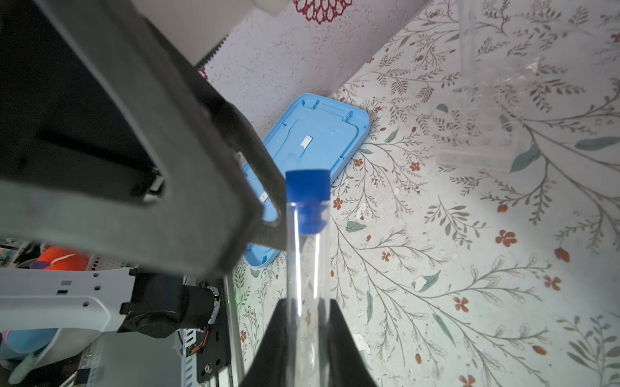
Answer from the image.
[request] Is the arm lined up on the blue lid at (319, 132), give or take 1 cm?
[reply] nope
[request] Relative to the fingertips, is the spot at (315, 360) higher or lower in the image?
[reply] lower
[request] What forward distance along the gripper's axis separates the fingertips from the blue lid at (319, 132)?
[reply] about 388 mm
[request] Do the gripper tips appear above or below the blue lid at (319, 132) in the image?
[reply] below
